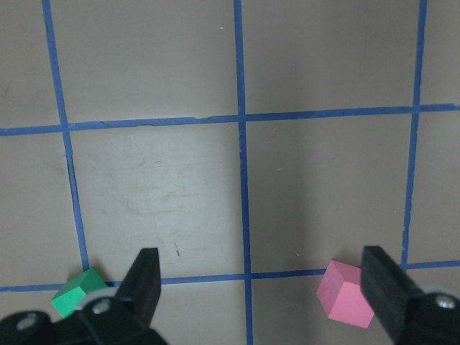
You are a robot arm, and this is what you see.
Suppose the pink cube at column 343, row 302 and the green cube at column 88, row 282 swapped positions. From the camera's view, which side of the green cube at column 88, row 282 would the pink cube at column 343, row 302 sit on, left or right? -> left
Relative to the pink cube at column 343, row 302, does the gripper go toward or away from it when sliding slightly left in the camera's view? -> away from
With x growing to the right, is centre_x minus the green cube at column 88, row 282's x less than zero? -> no
